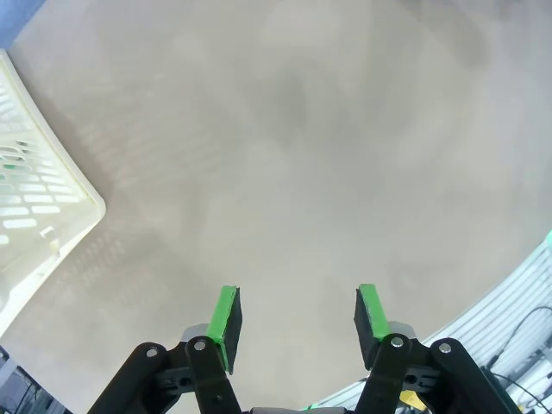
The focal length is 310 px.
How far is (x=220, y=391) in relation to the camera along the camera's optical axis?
0.076 meters

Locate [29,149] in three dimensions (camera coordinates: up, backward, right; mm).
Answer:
(58, -219, -224)

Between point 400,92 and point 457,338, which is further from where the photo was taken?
point 457,338

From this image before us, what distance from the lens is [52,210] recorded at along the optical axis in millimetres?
213

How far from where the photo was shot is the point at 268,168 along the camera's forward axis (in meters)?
0.281

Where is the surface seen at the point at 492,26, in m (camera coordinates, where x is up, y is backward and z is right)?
(0.206, -0.239, 0.241)

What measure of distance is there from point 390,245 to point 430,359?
0.233 m

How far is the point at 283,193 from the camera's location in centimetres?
28.9

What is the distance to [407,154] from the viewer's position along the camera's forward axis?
0.924ft

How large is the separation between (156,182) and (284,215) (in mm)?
125

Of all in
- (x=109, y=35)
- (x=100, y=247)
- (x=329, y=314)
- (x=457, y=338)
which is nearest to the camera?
(x=109, y=35)

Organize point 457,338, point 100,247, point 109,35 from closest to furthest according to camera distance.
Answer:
point 109,35 → point 100,247 → point 457,338

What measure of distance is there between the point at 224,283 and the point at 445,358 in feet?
0.841

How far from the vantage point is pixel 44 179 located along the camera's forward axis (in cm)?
22.2

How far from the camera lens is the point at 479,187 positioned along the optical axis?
29.4 cm

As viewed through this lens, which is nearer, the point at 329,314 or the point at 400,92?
the point at 400,92

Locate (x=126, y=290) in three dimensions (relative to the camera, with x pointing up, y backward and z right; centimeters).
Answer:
(-8.6, -31.4, -16.5)

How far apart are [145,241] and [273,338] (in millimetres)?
178

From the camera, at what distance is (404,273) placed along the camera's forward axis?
0.321 metres

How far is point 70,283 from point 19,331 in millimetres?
176

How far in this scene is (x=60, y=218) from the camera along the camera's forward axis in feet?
0.716

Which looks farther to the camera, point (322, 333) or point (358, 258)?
point (322, 333)

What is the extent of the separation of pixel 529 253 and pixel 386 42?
332mm
